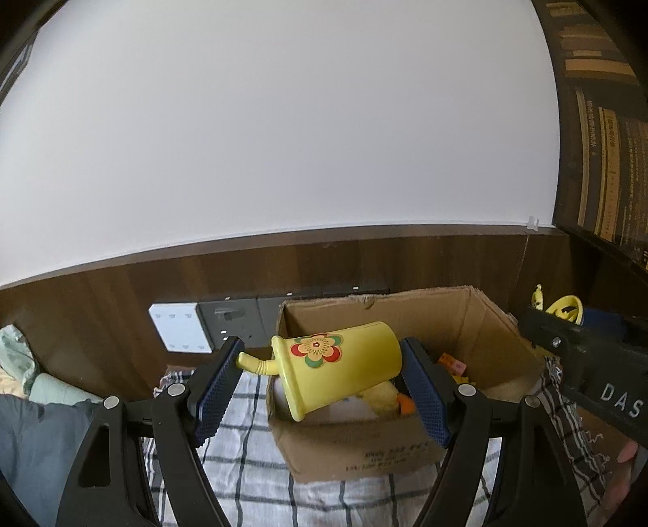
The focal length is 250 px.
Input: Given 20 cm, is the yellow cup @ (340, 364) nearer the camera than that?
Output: yes
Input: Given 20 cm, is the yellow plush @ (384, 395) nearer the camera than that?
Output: no
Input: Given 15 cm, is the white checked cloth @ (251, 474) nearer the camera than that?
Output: no
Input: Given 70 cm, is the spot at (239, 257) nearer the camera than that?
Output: yes
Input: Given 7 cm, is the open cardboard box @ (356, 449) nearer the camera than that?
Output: no
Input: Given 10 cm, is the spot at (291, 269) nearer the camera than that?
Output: no
